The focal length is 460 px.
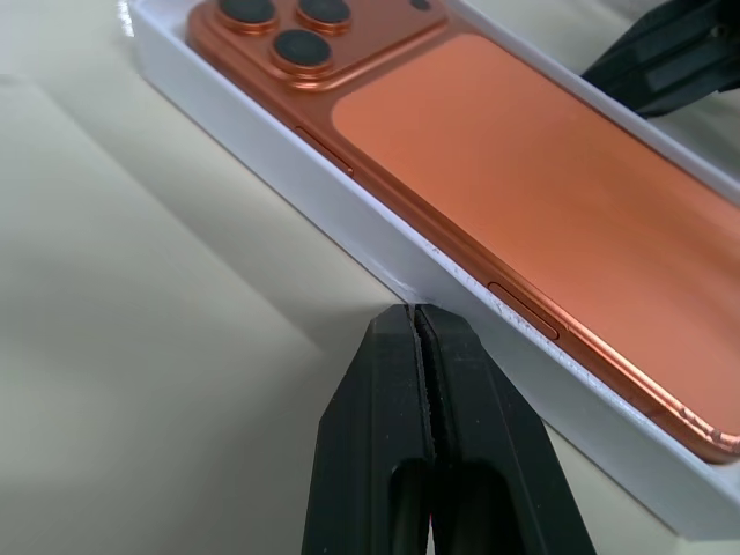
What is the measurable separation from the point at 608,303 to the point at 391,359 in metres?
0.052

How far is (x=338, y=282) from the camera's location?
0.103 meters

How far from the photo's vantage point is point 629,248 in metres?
0.104

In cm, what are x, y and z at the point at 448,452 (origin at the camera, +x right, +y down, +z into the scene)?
(1.0, 2.2, 5.8)

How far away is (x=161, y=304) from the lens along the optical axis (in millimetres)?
93

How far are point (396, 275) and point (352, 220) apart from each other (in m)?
0.015

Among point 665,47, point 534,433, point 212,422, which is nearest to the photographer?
point 534,433

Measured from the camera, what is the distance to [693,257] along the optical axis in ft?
0.355

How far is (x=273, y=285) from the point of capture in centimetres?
10.3

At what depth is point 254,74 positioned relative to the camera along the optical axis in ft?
0.343

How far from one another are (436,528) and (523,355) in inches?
1.65

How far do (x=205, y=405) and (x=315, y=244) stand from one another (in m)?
0.043

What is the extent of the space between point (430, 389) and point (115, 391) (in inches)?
2.29

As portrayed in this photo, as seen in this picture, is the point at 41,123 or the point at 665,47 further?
the point at 665,47

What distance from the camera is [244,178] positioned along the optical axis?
11.3cm

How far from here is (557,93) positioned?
131mm

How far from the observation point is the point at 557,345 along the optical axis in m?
0.091

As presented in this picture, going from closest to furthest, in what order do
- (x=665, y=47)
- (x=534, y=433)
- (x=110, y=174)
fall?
(x=534, y=433), (x=110, y=174), (x=665, y=47)

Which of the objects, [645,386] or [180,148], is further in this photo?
[180,148]

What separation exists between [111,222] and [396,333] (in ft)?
0.225

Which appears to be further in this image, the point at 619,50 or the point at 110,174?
the point at 619,50

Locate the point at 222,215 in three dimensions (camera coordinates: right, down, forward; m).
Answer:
(-0.035, -0.015, 0.108)

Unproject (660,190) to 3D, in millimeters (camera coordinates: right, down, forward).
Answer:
(78, -24, 121)
